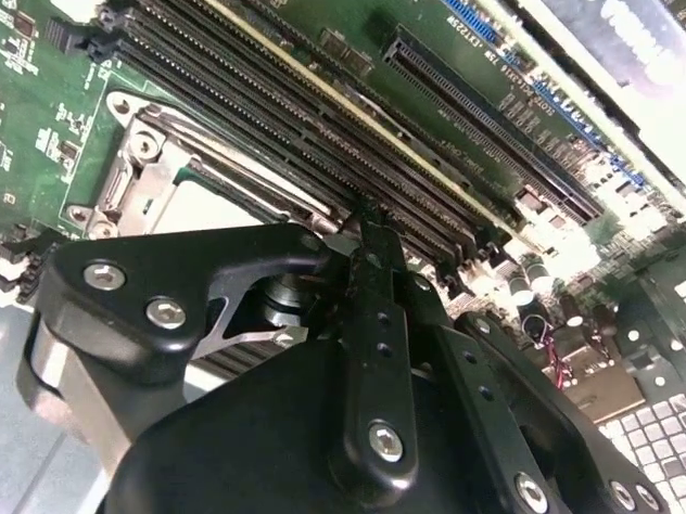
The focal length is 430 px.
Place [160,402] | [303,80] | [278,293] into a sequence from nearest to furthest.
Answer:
[160,402] < [278,293] < [303,80]

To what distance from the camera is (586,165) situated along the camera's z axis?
0.142 meters

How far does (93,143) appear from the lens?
5.91 inches

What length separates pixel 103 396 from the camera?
0.209 feet

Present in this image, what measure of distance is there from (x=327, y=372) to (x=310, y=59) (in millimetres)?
93

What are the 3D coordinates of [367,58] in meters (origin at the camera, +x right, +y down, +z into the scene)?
(0.007, -0.059, 0.126)

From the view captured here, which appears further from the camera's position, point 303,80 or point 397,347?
point 303,80

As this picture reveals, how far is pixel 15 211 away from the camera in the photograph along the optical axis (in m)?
0.173

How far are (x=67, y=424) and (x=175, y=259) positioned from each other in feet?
0.115

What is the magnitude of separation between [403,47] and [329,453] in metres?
0.100

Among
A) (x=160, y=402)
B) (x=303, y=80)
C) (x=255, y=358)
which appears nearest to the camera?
(x=160, y=402)

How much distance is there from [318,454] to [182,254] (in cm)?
4.6

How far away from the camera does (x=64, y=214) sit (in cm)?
17.2

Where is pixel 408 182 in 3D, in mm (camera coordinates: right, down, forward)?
(22, -25, 148)

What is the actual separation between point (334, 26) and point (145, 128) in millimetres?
68

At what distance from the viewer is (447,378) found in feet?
0.279

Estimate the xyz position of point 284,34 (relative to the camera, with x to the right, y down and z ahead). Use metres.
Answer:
(-0.017, -0.064, 0.122)

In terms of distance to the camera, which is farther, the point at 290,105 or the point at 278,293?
the point at 290,105

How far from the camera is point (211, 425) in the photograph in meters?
0.061

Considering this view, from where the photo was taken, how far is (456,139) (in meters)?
0.140

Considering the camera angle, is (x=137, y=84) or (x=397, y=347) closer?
(x=397, y=347)

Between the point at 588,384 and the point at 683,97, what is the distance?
15.5cm

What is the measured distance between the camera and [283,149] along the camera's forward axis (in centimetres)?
14.3
